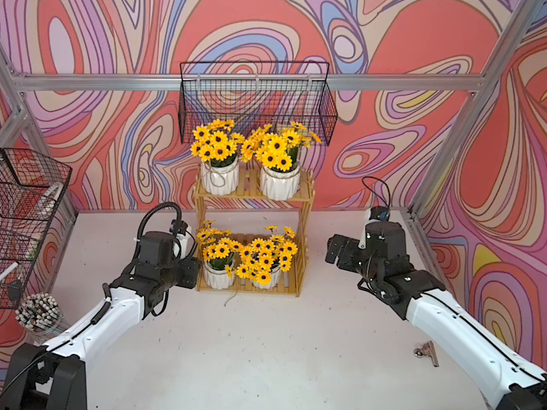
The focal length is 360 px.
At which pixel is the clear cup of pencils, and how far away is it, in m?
(39, 314), 0.771 m
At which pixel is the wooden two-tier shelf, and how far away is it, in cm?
(248, 241), 89.9 cm
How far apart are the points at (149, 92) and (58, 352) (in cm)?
74.1
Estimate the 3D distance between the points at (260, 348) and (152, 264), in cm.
40.4
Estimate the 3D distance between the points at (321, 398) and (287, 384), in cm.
8.4
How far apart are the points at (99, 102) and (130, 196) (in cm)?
33.2
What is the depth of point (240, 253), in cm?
90.9
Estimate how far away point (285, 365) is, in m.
0.893
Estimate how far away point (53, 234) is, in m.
1.152
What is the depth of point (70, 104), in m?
0.975
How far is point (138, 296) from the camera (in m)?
0.604
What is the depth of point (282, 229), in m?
0.923
